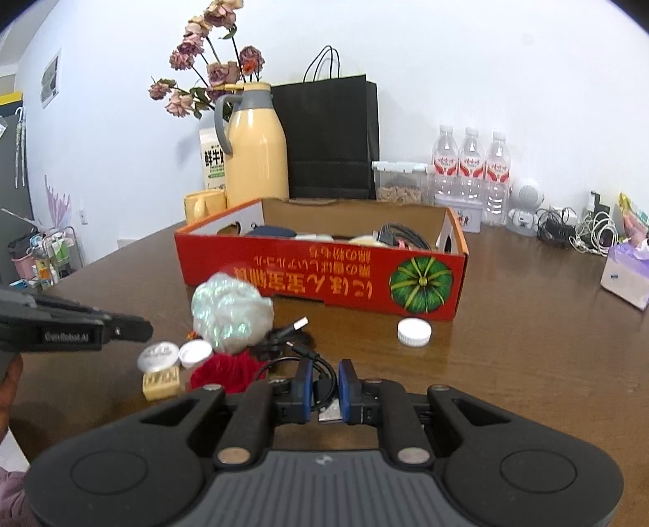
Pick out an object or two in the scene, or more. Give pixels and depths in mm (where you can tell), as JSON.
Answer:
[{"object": "black USB cable", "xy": [283, 332]}, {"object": "cream block", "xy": [162, 384], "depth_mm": 190}, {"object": "tissue box", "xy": [627, 277]}]

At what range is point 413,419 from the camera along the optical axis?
0.067 metres

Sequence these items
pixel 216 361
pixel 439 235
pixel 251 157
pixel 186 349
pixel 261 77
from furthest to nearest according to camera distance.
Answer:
pixel 261 77 → pixel 251 157 → pixel 439 235 → pixel 186 349 → pixel 216 361

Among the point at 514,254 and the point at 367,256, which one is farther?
the point at 514,254

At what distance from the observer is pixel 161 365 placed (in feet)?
0.688

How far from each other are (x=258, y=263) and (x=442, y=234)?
27.7 cm

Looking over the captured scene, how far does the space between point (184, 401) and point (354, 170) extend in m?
0.636

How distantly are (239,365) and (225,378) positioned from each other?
13mm

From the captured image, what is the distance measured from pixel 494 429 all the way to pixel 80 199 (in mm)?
1923

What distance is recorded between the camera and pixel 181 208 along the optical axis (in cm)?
102.7

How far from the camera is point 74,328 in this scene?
0.126m

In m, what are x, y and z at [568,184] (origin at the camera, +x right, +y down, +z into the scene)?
(0.595, -0.214, 0.557)

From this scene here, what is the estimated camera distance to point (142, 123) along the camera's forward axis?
96.2 cm

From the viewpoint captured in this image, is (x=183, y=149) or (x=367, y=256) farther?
(x=183, y=149)

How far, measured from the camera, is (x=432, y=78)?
60.5cm

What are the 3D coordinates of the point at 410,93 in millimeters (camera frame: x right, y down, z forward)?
(205, -415, 639)

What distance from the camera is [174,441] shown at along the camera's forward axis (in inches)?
2.08

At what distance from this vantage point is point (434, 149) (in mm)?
660
